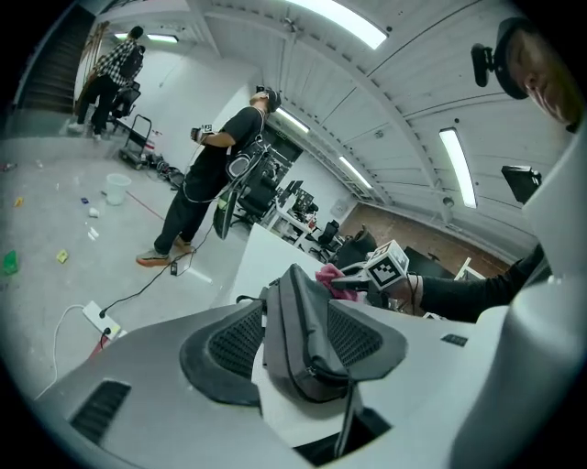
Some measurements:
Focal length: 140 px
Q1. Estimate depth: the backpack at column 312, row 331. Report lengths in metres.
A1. 0.18 metres.

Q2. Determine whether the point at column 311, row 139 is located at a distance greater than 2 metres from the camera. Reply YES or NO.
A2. YES.

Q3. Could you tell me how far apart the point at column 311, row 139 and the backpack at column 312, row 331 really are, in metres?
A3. 4.66 metres.

